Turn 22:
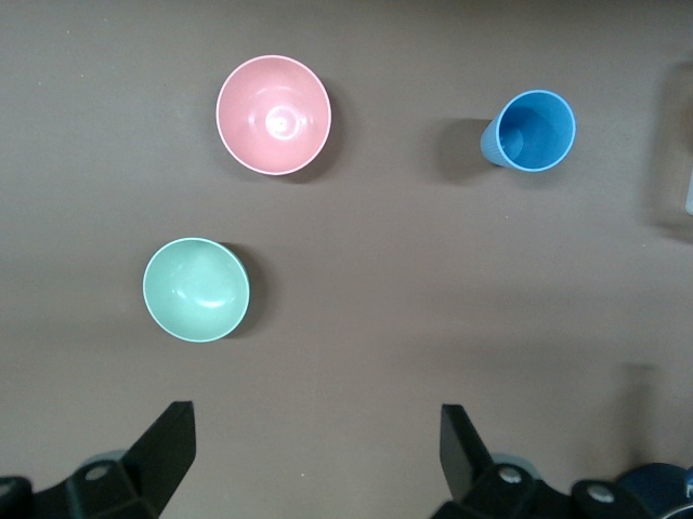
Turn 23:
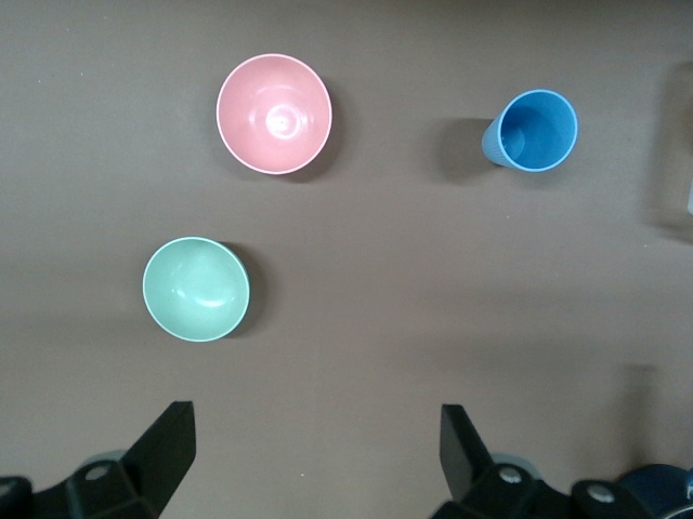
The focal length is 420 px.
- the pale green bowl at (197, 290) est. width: 13 cm
